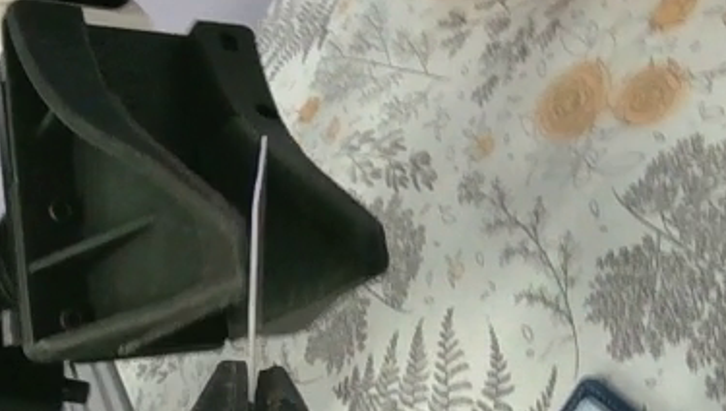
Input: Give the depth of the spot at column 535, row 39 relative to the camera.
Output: Looks like 0.436m.
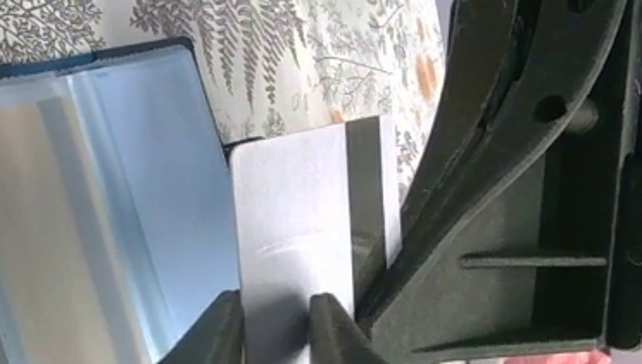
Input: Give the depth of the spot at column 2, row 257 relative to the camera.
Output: Looks like 0.155m.
